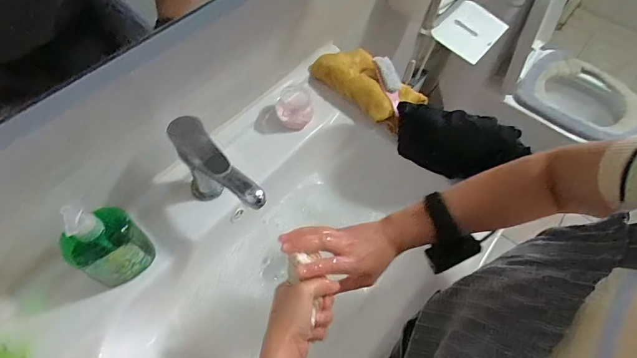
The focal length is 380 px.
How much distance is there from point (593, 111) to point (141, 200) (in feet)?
4.48

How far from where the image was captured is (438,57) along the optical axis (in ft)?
4.26

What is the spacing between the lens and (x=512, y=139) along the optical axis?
2.024 feet

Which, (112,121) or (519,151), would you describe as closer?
(112,121)

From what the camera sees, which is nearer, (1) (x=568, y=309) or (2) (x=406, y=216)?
(1) (x=568, y=309)

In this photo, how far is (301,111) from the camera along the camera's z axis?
25.54 inches

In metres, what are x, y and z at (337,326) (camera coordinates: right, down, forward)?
(0.033, 0.256, 0.653)

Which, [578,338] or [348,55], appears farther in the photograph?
[348,55]

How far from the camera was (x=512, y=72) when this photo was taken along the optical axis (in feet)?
4.19

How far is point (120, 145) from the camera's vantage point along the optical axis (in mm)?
577

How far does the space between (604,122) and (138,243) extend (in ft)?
4.64

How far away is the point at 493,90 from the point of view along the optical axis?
4.378 ft

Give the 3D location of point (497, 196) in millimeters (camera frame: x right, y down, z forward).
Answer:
(215, 21, 452)

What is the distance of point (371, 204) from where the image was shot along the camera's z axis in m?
0.72

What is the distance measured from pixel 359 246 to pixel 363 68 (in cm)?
39.3

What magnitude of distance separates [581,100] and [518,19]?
1.209 ft

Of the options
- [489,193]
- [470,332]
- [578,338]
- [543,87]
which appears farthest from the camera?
[543,87]

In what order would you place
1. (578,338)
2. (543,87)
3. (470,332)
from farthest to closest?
(543,87), (470,332), (578,338)

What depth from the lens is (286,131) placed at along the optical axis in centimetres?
68.9

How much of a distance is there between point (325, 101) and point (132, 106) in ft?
1.09

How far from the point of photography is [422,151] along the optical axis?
66.8 cm

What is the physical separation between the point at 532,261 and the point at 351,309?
1.441 feet

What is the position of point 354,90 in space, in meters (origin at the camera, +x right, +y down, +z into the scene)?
(0.067, -0.165, 0.703)
